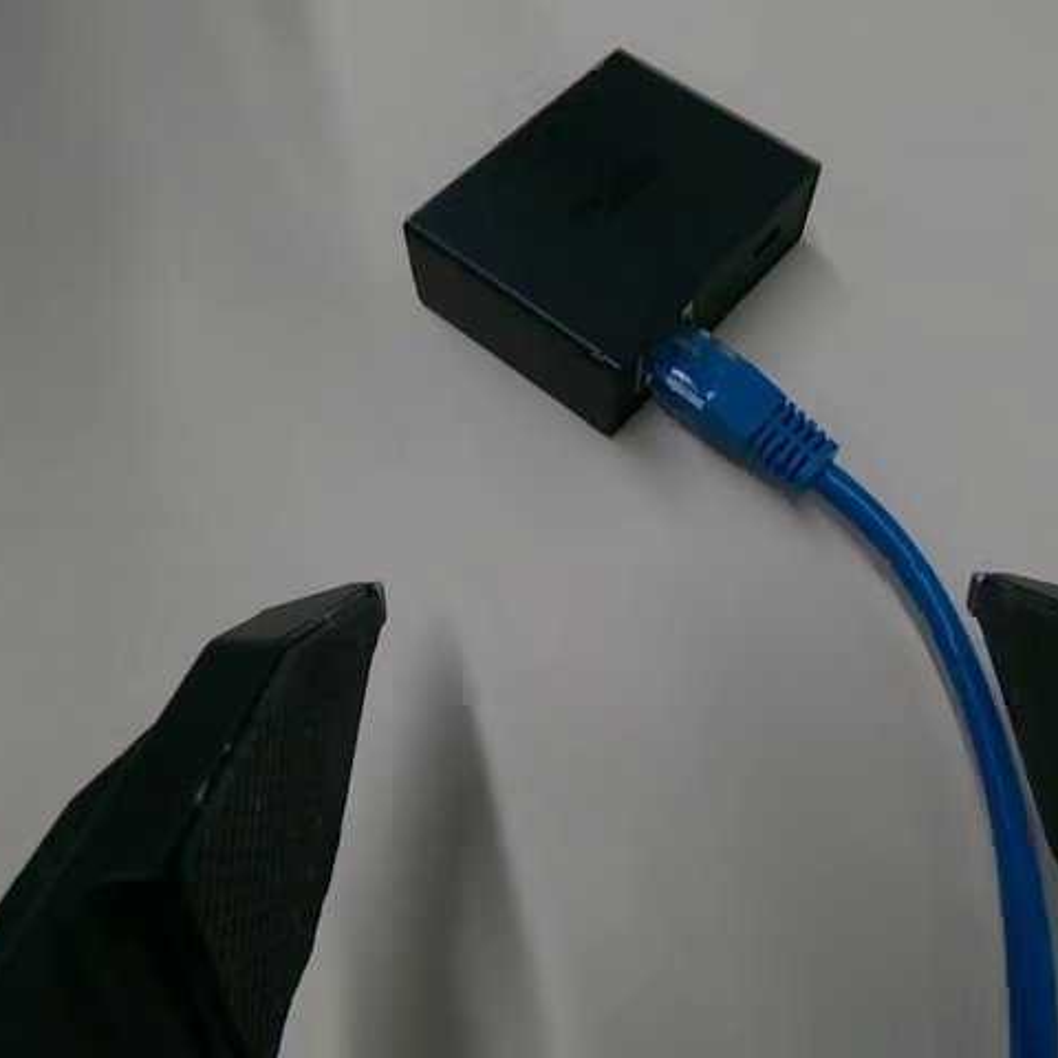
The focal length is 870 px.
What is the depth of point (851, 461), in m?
0.13
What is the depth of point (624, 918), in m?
0.11
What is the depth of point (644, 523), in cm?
13.0
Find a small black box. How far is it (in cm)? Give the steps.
Location: (635, 208)
Opposite edges: (490, 348), (718, 108)
Apparent size = √((718 − 490)² + (348 − 108)²) = 331 px
Physical size ≈ 5.6 cm
Distance = focal length × physical size / apparent size = 870 × 5.6 / 331 = 14.7 cm
